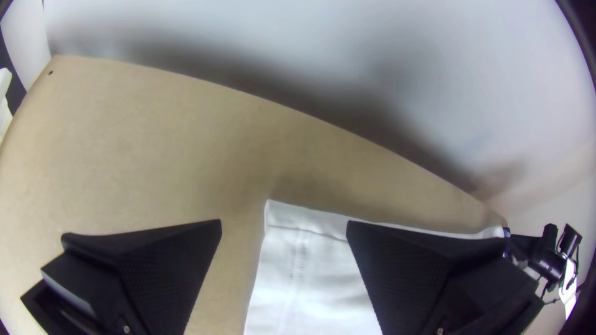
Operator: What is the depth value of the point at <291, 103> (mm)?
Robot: I'd say 419 mm.
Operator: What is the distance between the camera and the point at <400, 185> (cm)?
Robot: The depth is 20.7 cm.
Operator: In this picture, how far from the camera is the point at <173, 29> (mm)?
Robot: Estimated at 273 mm.
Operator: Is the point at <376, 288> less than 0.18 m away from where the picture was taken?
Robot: Yep.
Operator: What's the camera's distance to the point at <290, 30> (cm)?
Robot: The depth is 27.3 cm.
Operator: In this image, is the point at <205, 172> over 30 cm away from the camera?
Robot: Nope.
